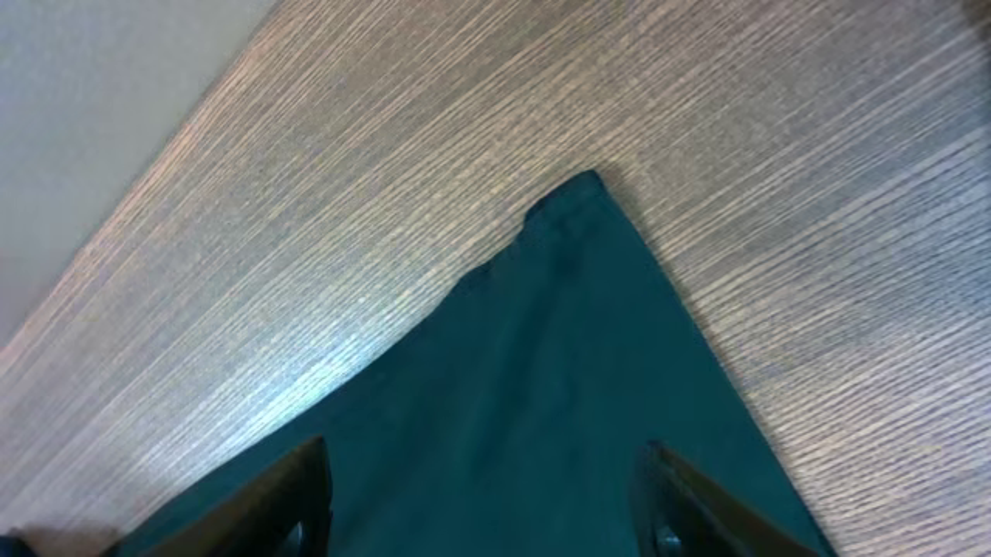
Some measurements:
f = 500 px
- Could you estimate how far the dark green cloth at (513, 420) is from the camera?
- 8.5 inches
